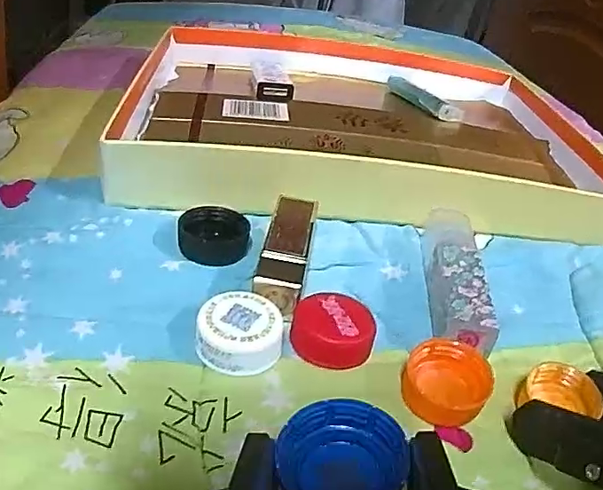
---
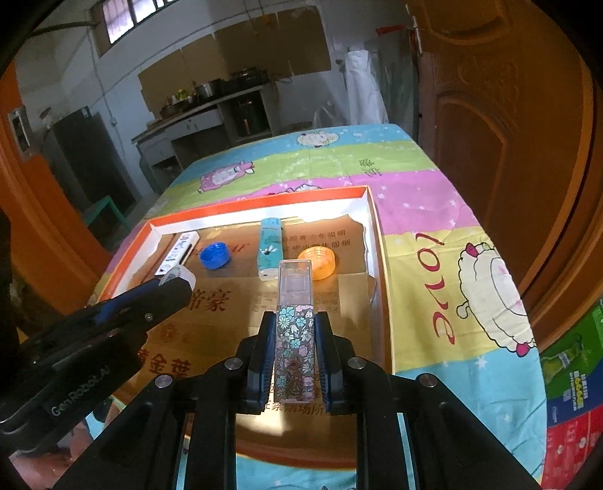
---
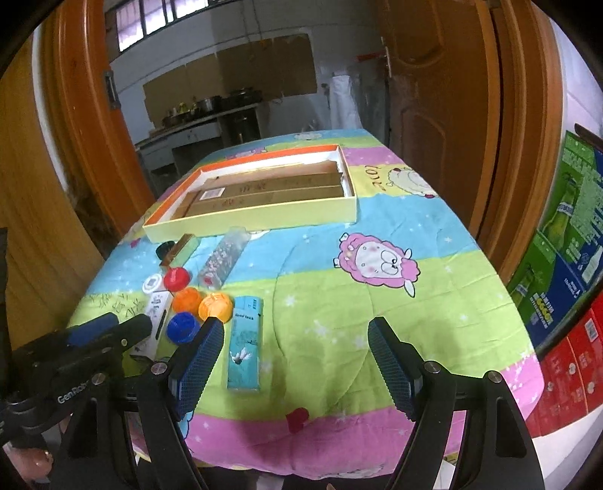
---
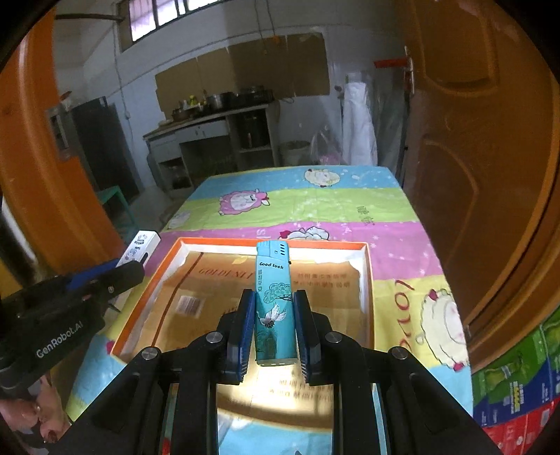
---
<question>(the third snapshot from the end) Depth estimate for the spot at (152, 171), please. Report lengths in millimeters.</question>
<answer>About 1732 mm</answer>
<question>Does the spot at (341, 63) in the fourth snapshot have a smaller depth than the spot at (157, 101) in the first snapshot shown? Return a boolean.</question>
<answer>False</answer>
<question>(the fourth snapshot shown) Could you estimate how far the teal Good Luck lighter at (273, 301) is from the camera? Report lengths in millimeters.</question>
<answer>About 118 mm</answer>
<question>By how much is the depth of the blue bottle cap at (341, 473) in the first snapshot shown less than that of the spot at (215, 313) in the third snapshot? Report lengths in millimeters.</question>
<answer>75 mm</answer>
